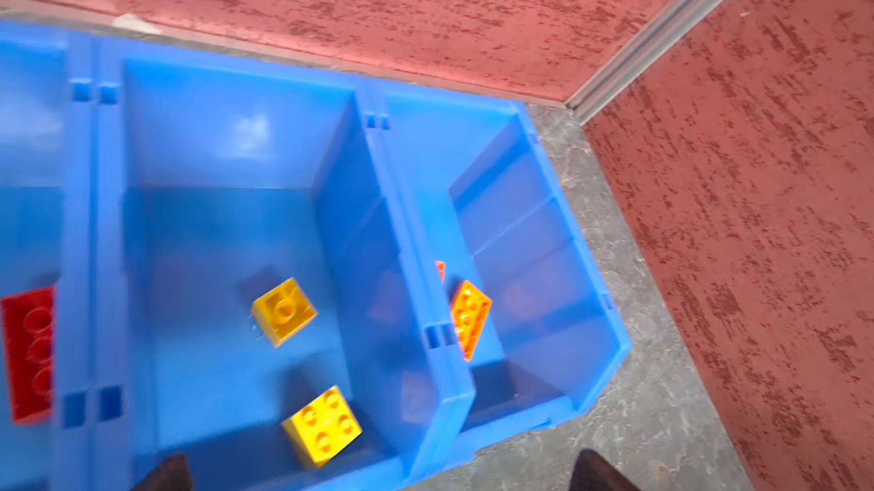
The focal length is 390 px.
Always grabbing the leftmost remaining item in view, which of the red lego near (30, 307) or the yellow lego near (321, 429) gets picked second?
the yellow lego
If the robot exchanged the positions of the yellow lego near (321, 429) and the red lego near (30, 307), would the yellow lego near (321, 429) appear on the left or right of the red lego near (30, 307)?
left
